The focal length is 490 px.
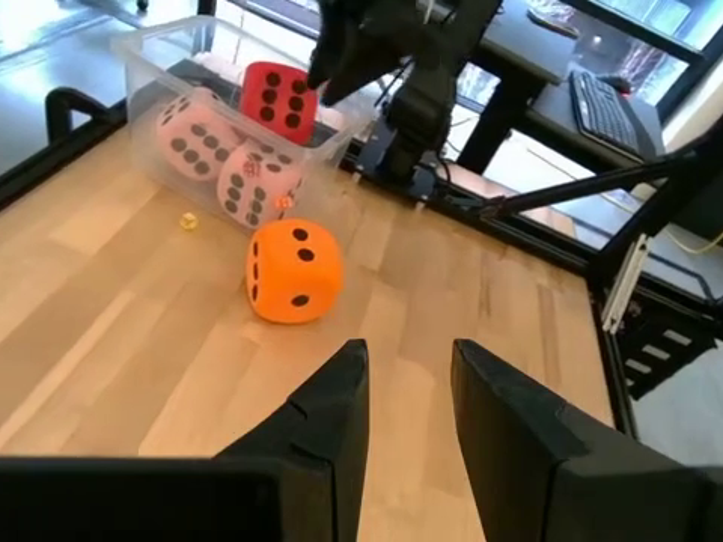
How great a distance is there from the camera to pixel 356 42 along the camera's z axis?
1.427 ft

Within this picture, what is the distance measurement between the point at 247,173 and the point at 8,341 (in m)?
0.27

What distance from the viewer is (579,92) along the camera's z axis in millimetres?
1206

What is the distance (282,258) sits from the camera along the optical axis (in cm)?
47.2

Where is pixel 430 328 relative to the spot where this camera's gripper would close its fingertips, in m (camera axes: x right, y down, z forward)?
(0.073, 0.050, 0.479)

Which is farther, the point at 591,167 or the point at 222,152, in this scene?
the point at 591,167

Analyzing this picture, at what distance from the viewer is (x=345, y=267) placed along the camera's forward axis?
24.01 inches

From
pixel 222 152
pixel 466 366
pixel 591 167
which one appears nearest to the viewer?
pixel 466 366

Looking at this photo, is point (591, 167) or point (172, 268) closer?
point (172, 268)

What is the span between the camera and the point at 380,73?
46.3cm

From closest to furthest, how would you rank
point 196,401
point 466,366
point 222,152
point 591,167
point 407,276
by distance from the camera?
point 466,366 → point 196,401 → point 222,152 → point 407,276 → point 591,167

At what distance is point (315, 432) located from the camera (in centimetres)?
6.5

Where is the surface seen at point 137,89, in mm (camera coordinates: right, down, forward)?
(-240, -195, 522)

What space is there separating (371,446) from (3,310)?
343mm

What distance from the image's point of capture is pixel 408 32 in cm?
42.7

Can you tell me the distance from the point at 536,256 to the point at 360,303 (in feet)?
1.19

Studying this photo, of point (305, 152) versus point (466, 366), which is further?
point (305, 152)

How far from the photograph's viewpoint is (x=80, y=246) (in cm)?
48.7

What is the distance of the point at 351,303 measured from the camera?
0.57 meters

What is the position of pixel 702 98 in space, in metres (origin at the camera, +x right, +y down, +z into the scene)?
(1.990, -1.006, 2.838)

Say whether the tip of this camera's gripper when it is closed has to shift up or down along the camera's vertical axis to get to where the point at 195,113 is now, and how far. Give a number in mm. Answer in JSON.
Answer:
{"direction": "up", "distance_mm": 183}

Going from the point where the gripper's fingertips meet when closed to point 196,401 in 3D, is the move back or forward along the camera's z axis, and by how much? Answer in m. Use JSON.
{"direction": "forward", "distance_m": 0.311}

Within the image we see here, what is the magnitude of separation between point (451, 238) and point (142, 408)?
0.49 meters

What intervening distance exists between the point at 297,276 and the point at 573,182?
17.93 inches

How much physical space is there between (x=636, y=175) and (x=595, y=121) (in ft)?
1.60

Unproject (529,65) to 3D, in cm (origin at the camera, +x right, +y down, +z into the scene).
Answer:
(34.9, -42.7, 101.6)

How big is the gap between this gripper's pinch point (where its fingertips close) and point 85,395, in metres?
0.37
